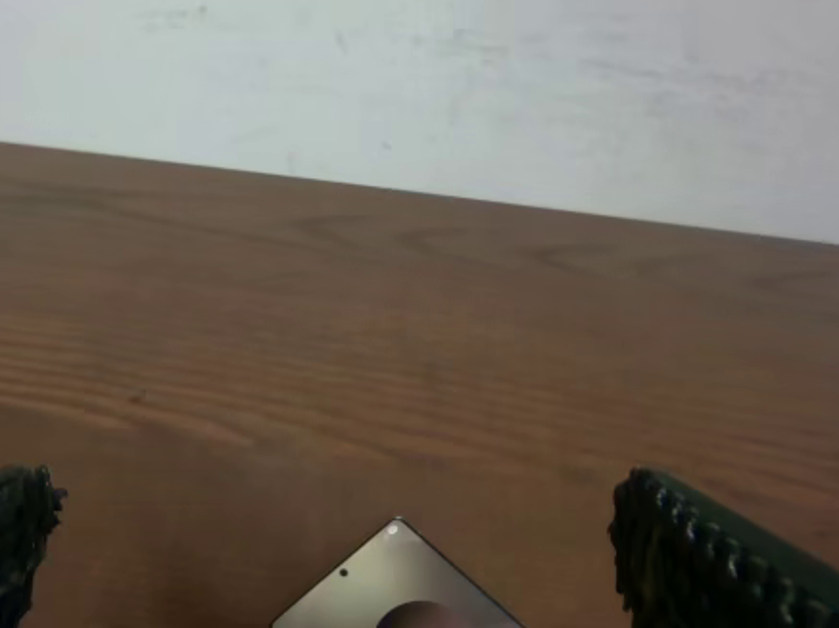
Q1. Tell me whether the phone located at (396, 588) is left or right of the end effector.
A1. right

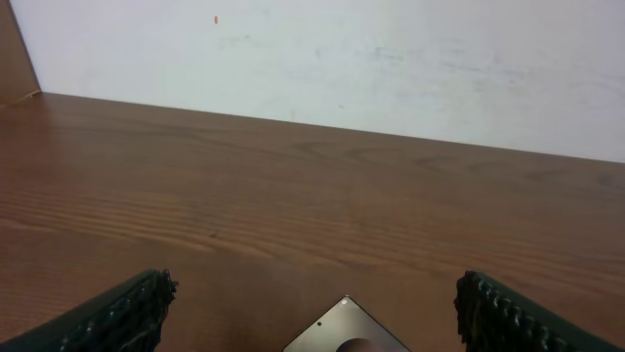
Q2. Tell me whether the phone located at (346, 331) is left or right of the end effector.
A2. right

